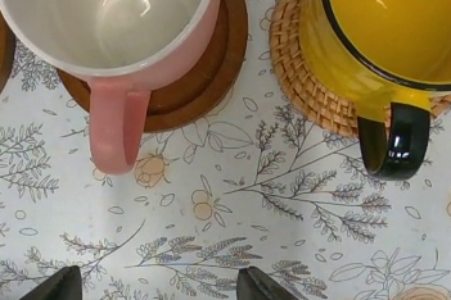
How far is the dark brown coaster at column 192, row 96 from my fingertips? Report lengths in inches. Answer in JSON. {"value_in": 5.9}
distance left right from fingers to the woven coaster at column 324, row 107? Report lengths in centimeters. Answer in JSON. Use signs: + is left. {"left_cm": -8.7}
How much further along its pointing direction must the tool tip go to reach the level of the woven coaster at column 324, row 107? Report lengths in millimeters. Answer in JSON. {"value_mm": 135}
